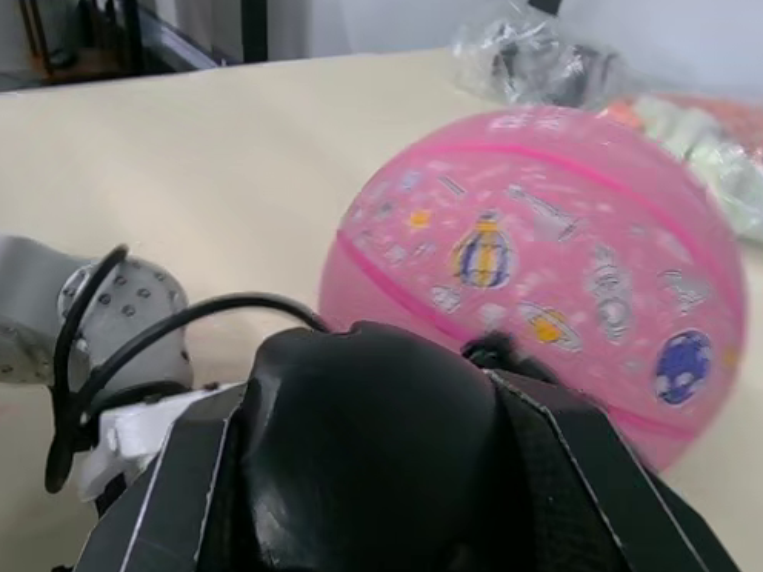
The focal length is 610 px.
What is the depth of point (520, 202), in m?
0.207
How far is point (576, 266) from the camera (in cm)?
19.9
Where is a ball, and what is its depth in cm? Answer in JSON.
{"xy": [543, 225], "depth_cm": 20.3}
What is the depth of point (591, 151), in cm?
21.3
